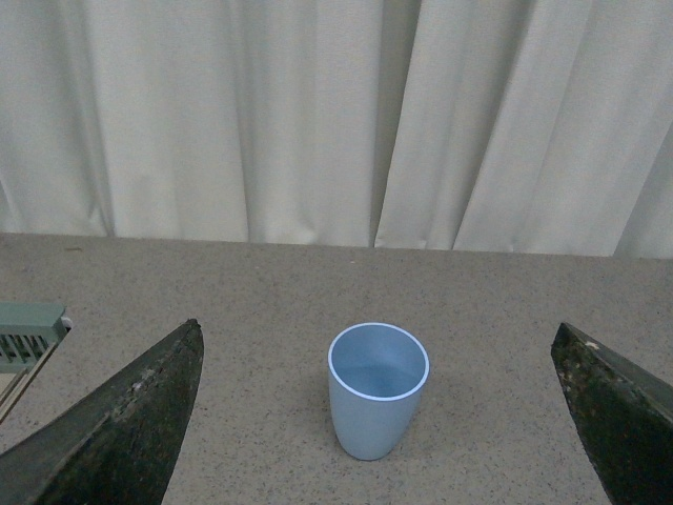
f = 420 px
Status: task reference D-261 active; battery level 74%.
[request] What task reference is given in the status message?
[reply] The task reference is D-261.
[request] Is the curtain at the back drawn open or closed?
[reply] It is closed.
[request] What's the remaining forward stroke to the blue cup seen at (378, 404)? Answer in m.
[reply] 0.129 metres ahead.
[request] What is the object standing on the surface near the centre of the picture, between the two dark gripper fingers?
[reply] A light blue cup.
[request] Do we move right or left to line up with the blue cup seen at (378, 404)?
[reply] Should be right.
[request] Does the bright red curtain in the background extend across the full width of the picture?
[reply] It does, but it is whitish, not red.
